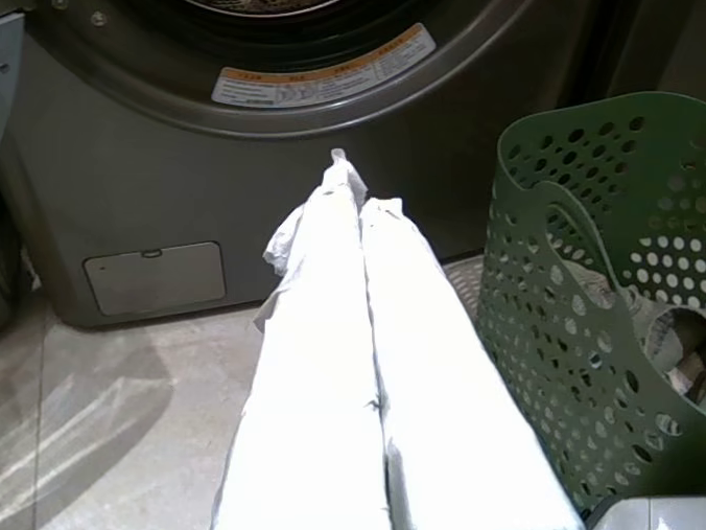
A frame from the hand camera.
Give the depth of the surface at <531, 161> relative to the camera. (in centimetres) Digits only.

76.8

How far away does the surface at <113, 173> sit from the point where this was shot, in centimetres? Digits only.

69.0

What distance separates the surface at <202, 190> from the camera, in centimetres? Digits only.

74.1

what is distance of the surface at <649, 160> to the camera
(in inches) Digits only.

32.4

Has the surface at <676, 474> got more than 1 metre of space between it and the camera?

no

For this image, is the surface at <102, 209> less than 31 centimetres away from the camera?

no

